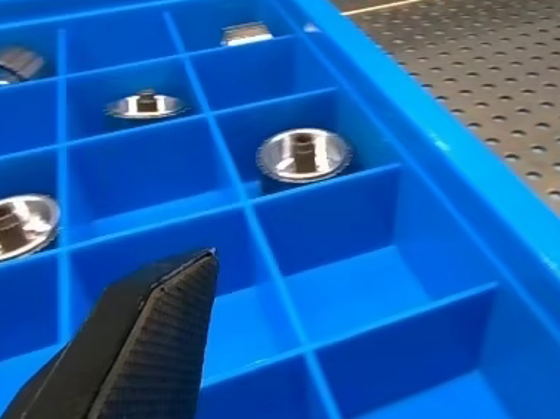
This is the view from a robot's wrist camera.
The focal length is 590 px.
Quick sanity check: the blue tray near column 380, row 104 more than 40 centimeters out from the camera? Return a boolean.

False

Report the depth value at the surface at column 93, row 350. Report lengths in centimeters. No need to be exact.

7 centimeters.

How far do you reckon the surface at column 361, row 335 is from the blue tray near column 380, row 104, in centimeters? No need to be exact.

9 centimeters.

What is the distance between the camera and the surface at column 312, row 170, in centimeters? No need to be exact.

22 centimeters.

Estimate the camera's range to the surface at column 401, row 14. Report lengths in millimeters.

403 millimeters.

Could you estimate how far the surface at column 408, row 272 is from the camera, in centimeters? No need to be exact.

20 centimeters.

